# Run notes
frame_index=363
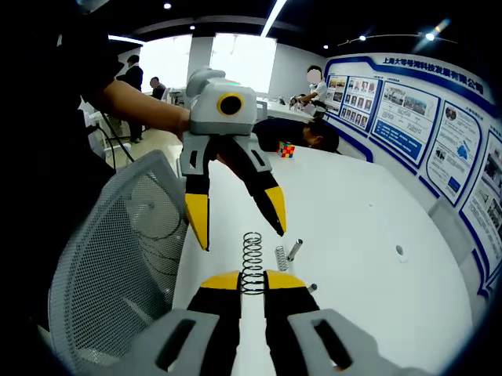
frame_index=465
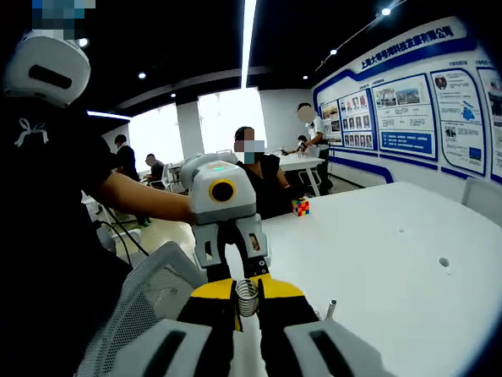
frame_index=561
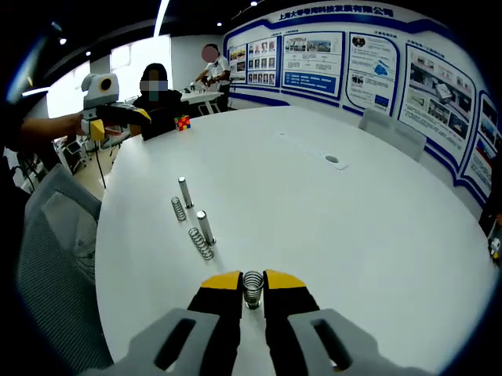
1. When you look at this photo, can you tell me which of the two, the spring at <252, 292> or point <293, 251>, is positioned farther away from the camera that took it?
point <293, 251>
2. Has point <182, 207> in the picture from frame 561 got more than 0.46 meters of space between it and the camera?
no
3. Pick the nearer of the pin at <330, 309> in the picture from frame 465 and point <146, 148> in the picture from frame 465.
pin at <330, 309> in the picture from frame 465
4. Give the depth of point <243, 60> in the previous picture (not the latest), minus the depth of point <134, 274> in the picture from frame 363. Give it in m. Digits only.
2.337
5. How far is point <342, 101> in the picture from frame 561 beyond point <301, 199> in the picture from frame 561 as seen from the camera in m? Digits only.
1.428
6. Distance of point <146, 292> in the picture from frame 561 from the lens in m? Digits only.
0.151
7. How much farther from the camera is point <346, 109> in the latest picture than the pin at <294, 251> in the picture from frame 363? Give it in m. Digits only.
1.444
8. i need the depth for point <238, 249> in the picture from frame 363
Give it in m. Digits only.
0.314
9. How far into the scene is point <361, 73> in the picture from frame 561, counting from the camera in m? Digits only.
1.267
